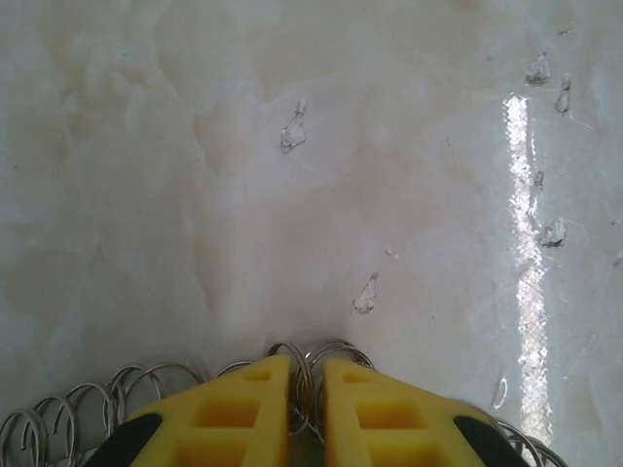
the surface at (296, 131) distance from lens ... 113 millimetres.
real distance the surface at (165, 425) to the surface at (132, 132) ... 88 millimetres.
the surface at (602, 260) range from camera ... 103 millimetres.
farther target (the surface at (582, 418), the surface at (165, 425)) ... The surface at (582, 418).
